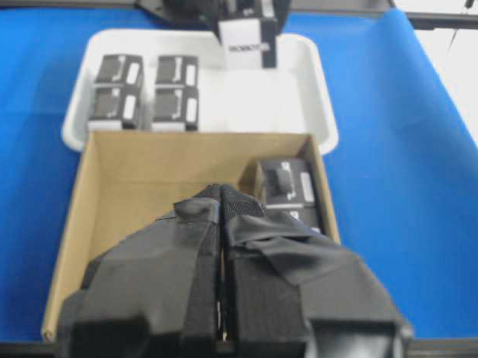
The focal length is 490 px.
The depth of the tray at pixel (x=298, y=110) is 0.62 m.
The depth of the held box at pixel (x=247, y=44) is 0.41 m.
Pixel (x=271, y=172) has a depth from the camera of 0.46 m.
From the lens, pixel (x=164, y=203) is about 0.50 m away.
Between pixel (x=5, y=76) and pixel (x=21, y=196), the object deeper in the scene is pixel (x=5, y=76).
